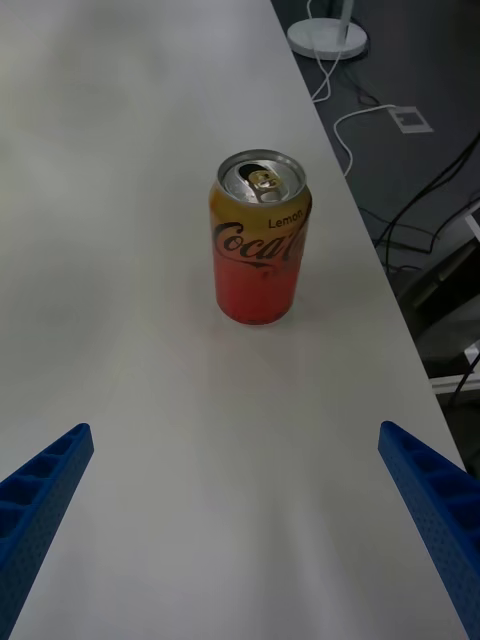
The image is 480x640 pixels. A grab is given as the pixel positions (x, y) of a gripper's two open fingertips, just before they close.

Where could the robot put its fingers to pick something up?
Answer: [[193, 218], [325, 221]]

